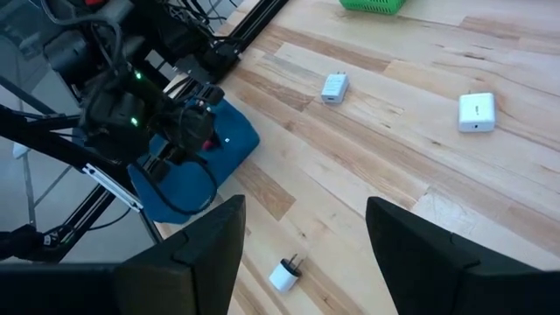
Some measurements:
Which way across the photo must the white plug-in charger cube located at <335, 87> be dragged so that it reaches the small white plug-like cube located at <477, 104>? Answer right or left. right
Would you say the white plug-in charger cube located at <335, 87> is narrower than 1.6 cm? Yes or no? no
